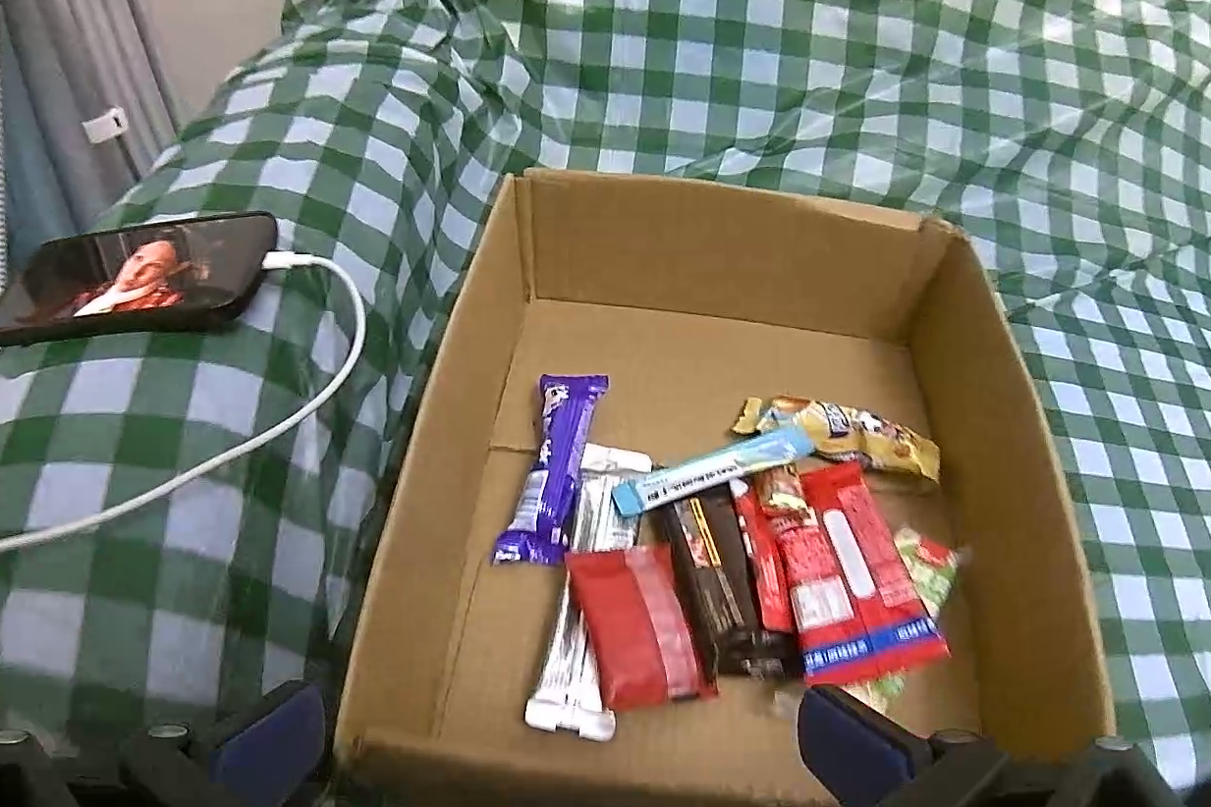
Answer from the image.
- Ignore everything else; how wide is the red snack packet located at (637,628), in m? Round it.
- Just about 0.05 m.
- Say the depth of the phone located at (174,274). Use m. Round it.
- Close to 0.30 m.
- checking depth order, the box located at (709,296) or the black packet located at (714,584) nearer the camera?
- The black packet is the nearer one.
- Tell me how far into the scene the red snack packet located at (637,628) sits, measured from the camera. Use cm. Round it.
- Around 33 cm.
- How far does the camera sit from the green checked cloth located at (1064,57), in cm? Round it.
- It's roughly 47 cm from the lens.
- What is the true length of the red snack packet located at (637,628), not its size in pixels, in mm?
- I'd put the red snack packet located at (637,628) at 75 mm.
